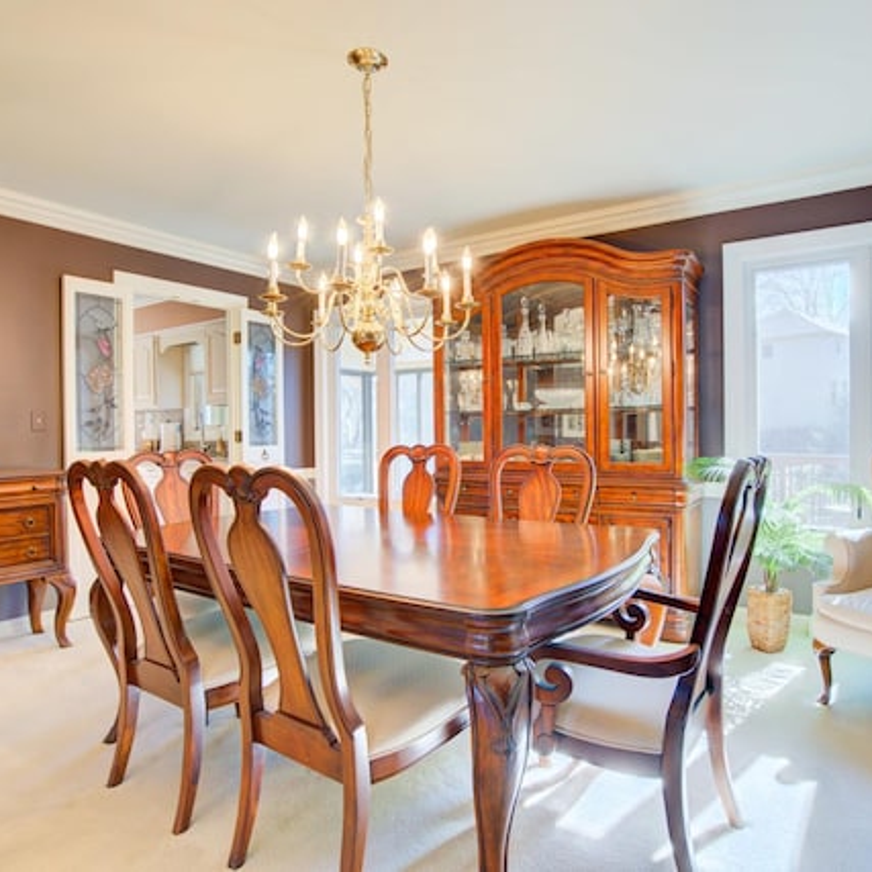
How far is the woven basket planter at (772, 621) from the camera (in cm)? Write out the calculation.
Edge pixels: (765, 588), (765, 653)
Actual span ≈ 31.5 cm
Apparent span = 653 - 588 = 65 px
Focal length ≈ 610 px
Distance = focal length * actual span / apparent span = 610 * 31.5 / 65 = 295.6 cm
